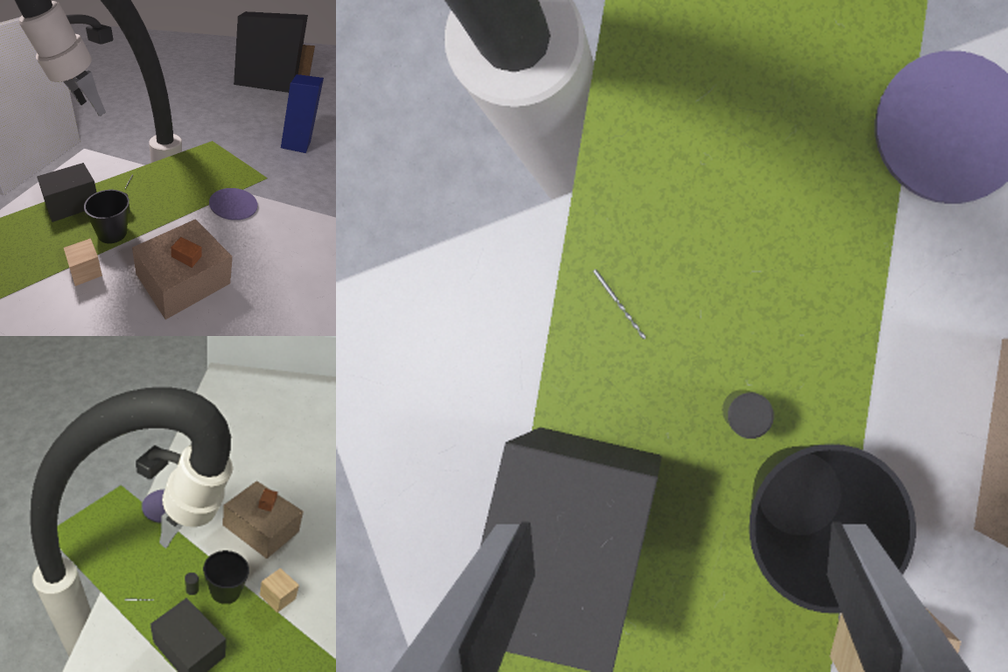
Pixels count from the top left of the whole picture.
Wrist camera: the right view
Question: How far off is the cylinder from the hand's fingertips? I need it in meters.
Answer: 0.193

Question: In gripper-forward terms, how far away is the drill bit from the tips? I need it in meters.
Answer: 0.244

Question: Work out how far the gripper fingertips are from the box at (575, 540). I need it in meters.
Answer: 0.179

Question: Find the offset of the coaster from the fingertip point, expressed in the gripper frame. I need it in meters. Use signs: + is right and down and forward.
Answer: +0.181, -0.116, +0.280

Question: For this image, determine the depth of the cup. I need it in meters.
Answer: 0.336

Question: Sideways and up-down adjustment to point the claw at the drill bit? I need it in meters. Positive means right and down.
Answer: -0.043, -0.006

